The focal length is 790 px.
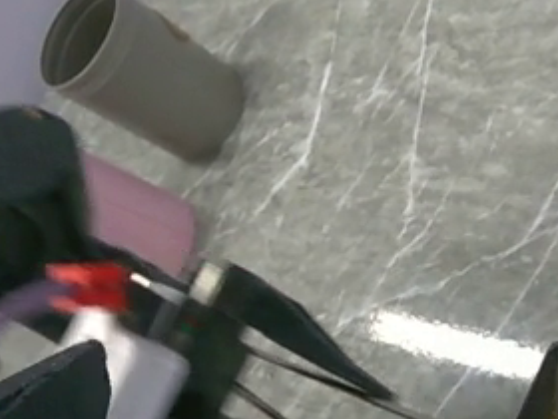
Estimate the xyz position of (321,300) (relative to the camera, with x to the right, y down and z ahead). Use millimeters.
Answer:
(35, 73, 626)

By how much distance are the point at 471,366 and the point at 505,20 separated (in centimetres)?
27.2

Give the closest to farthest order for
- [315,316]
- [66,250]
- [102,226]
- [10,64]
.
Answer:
[66,250] < [315,316] < [102,226] < [10,64]

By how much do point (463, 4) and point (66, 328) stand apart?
1.410ft

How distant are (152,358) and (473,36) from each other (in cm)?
43.7

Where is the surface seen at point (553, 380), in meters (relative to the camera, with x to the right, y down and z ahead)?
(0.167, 0.104, 0.458)

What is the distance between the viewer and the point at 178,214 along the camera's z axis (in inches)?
29.11

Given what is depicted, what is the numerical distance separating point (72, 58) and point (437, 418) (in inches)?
18.19

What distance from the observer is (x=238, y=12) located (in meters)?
0.832

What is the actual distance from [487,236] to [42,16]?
0.726m

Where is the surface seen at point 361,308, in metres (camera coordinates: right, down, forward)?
(0.064, 0.076, 0.598)

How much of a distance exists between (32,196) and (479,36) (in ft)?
1.341

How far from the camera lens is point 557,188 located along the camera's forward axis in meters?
0.527

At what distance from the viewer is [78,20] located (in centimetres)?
74.4

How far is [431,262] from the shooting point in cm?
57.2

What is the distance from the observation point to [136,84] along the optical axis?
69.6 cm

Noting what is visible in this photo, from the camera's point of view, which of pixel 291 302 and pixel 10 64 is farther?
pixel 10 64

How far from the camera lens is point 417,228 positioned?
0.590 metres

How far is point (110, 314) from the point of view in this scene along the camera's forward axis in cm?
29.1

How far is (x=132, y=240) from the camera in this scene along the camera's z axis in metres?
0.702

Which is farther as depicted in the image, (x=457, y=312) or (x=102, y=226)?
(x=102, y=226)

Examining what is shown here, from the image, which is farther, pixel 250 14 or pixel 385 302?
pixel 250 14

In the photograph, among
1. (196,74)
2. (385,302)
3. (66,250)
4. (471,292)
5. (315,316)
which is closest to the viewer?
(66,250)
